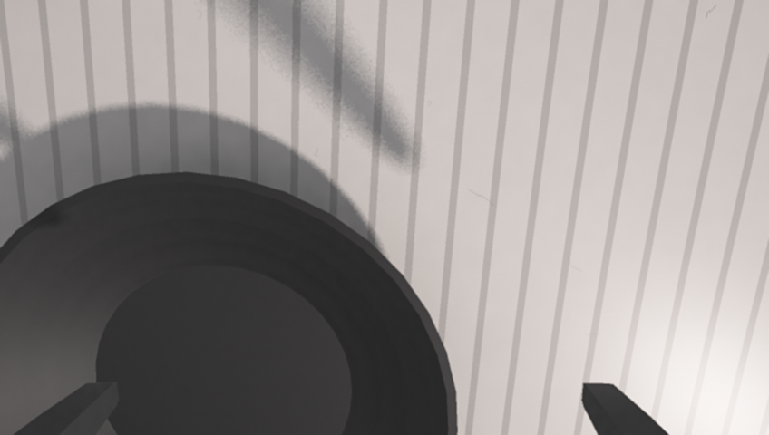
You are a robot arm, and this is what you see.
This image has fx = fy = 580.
Would the tool's pointing direction hit within 3 cm of the plate at (215, 316)?
No
Tell me the sideways distance I'd have to cover to line up with the spot at pixel (6, 251). Report lengths in centimetres. Use a full sentence.
The off-center distance of the spot at pixel (6, 251) from the gripper centerline is 10 cm to the left.
Should you shift left or right to be lined up with the spot at pixel (238, 238)? Use a full sentence.
With the gripper as reference, the spot at pixel (238, 238) sits to the left.
Is the gap between the fingertips and the spot at pixel (180, 314) smaller than 20 cm?
Yes
What's the forward offset of the plate at (215, 316) from the fingertips along the tool axis in centimetres? Use a full sentence.
Counting only the direction the gripper points, the plate at (215, 316) is ahead of the jaw tips by 6 cm.
How far must you still advance to be level with the spot at pixel (238, 238) in centimetres? Use a full sentence.
Looking down the gripper's axis, the fingertips are behind the spot at pixel (238, 238) by 5 cm.
How far ahead of the fingertips, along the approach axis, is the spot at pixel (6, 251) in centimetres? Use a full sentence.
Depth-wise, along the approach, the spot at pixel (6, 251) lies in front of the fingers by 4 cm.
